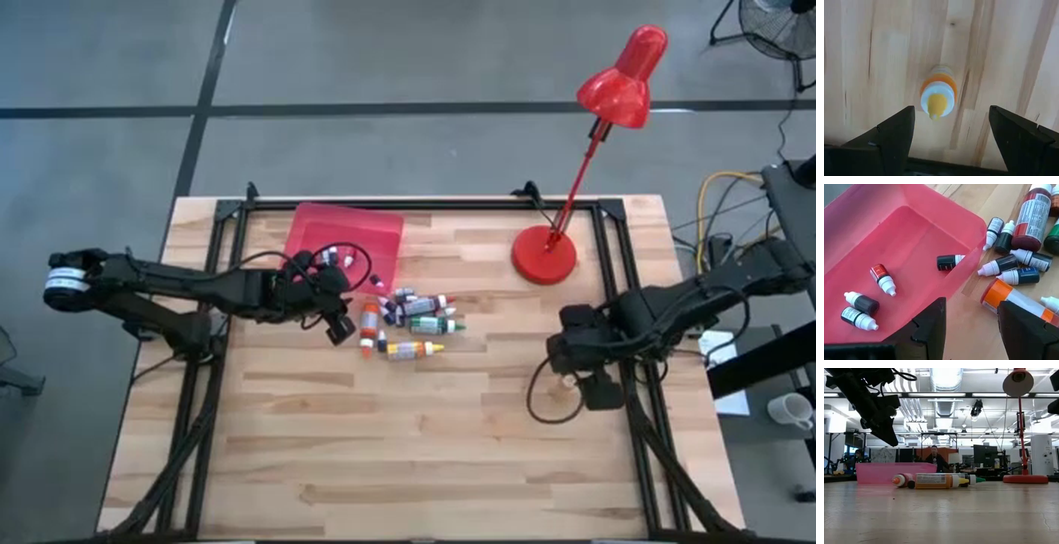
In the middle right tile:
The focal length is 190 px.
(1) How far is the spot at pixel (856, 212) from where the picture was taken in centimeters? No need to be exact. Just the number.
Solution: 29
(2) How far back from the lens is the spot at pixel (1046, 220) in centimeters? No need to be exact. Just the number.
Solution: 21
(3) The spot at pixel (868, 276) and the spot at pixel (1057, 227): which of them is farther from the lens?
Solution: spot at pixel (868, 276)
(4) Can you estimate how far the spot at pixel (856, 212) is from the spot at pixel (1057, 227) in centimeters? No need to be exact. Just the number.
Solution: 28
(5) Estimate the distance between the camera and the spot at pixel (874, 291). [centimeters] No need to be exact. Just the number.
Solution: 26
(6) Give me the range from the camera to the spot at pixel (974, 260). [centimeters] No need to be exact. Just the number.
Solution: 21
